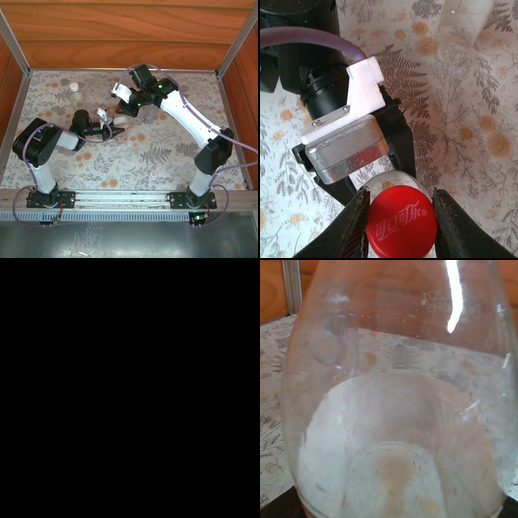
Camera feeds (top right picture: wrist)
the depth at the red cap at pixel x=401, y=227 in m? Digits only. 0.080
